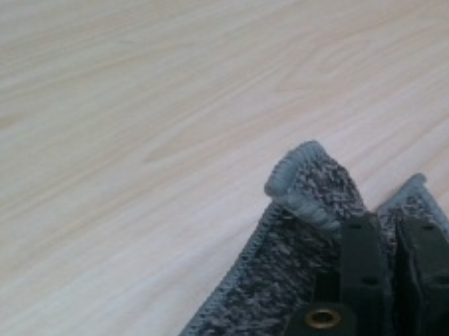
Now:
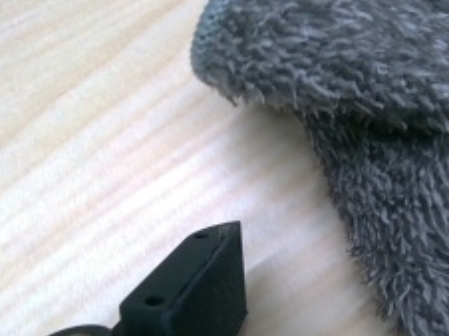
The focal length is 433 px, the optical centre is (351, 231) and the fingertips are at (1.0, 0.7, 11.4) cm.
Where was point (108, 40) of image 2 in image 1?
[110, 328]
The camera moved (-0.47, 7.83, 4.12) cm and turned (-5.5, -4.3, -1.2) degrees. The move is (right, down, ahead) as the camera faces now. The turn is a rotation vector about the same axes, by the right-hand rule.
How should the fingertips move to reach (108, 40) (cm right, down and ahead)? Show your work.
Match in image 1: (110, 328)
Lens distortion: small
With the camera's turn undone = (110, 328) rotated by (5.5, 4.3, 1.2) degrees = (153, 278)
Disparity in y = 278 - 40 = 238 px
Pixels from centre = 278 - 231 = 47 px
Depth = (focal length · move down - pixels from centre · move ahead) / disparity = (433 · 7.83 - 47 · 4.12) / 238 = (3390.39 - 193.64) / 238 = 3196.75 / 238 = 13.4 cm
Right of the camera = (x - centre x) · depth / focal length = (108 - 351) · 13.4 / 433 = -7.5 cm
Down from the camera = (y - centre y) · depth / focal length = (40 - 231) · 13.4 / 433 = -5.9 cm
Offset = (right, down, depth) - fingertips = (-7.5, -5.9, 13.4) - (1.0, 0.7, 11.4) = (-8.5, -6.6, 2.0) cm
Between the fingers? no
